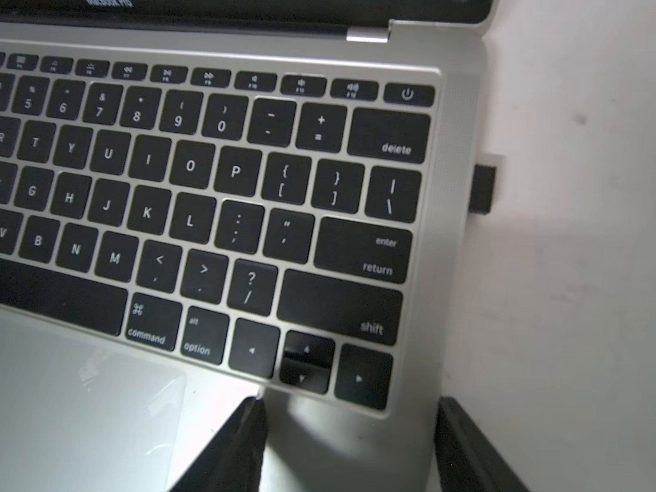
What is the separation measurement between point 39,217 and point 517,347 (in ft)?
0.613

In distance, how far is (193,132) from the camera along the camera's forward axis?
0.117 meters

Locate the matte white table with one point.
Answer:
[615,278]

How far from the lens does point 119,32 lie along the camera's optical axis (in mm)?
132

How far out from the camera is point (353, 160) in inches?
3.98

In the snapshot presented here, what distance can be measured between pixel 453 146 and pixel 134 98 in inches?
4.94

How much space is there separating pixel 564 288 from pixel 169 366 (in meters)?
0.137

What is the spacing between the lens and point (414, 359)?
0.311ft

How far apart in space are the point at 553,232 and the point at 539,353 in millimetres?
36

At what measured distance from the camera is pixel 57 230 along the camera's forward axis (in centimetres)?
12.8

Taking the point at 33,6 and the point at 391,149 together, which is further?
the point at 33,6

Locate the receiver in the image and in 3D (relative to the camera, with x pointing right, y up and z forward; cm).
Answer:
[485, 187], at (5.1, 1.8, 9.3)

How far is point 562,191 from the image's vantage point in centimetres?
9.1

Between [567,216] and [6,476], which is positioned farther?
[6,476]

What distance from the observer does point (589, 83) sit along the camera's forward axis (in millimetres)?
92

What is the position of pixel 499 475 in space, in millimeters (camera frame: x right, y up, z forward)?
(37, -46, 62)

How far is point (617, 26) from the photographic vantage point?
91 millimetres

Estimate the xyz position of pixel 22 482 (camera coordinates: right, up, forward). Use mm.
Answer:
(-118, -85, 126)
